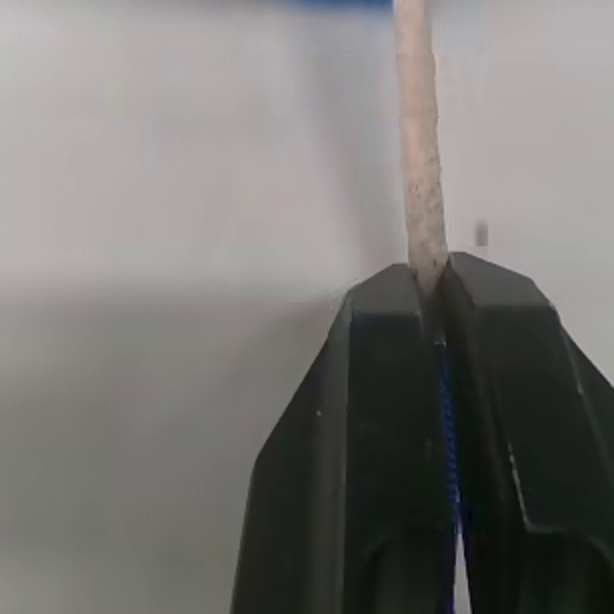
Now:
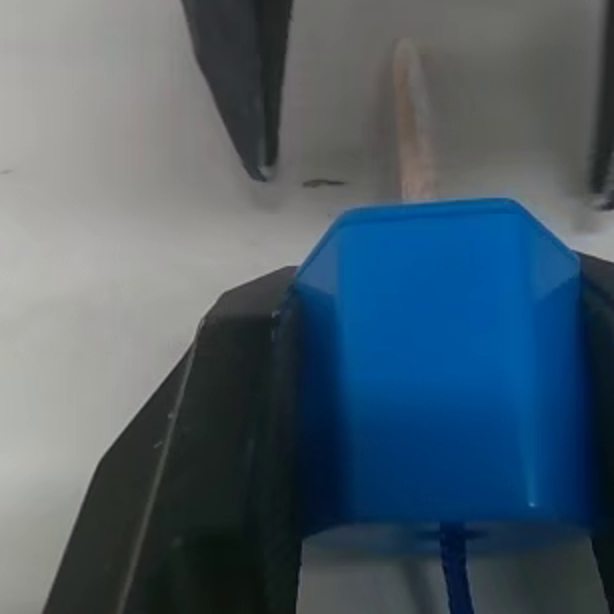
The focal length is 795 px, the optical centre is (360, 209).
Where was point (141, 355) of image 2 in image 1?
out of view
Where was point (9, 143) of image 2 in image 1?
out of view
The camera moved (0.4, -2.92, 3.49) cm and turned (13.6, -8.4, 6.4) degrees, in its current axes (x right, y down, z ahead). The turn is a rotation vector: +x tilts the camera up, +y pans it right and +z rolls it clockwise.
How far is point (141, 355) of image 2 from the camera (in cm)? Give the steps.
Same point in image 1: out of view, so can't triangulate
Depth by eye: about 10.1 cm
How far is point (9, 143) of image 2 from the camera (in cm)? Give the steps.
Same point in image 1: out of view, so can't triangulate
Depth by eye: about 11.7 cm
